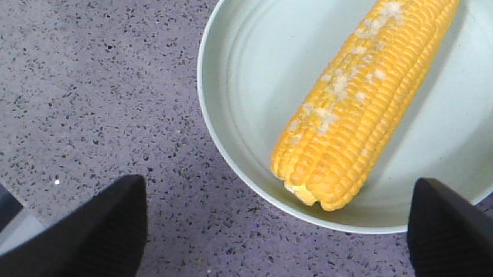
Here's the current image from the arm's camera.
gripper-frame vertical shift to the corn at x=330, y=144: 3.0 centimetres down
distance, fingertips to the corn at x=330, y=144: 10.3 centimetres
